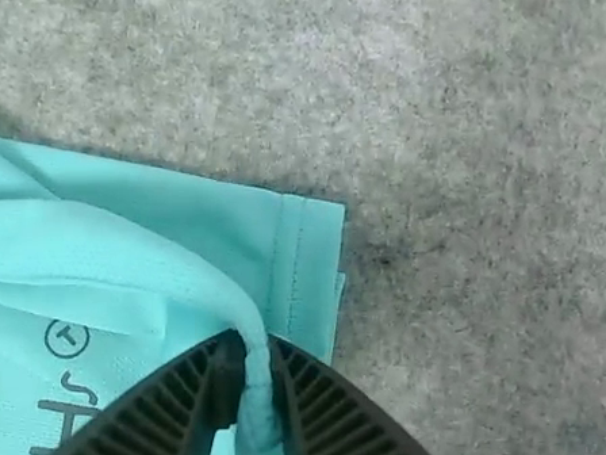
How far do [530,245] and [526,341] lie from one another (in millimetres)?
31

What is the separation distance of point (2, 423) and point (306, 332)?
0.277 feet

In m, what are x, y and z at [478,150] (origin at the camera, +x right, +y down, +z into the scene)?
(0.055, -0.024, 0.195)

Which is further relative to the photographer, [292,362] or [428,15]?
[428,15]

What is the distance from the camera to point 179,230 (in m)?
0.17

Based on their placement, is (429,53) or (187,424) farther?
(429,53)

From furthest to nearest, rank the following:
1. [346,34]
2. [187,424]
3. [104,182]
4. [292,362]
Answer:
[346,34] > [104,182] > [292,362] > [187,424]

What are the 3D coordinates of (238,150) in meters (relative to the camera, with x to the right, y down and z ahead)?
(-0.019, -0.023, 0.185)

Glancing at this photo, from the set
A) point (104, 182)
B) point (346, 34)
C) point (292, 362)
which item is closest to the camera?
point (292, 362)

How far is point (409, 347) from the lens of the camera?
0.619 ft

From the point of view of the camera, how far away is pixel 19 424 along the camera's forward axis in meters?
0.16

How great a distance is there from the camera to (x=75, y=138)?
17.9 cm

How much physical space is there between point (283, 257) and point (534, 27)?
0.11 meters

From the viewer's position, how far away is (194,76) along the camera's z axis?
0.606 ft

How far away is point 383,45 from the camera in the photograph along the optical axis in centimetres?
19.3

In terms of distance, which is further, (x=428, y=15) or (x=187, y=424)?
(x=428, y=15)

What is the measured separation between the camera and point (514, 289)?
0.641 feet

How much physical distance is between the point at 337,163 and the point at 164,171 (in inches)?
2.07

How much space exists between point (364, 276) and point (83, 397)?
0.09 m

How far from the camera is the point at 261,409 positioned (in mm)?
126

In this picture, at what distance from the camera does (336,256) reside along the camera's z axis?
178 mm

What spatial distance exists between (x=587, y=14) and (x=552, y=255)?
80mm

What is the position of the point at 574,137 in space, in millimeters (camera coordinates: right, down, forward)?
(88, -29, 201)
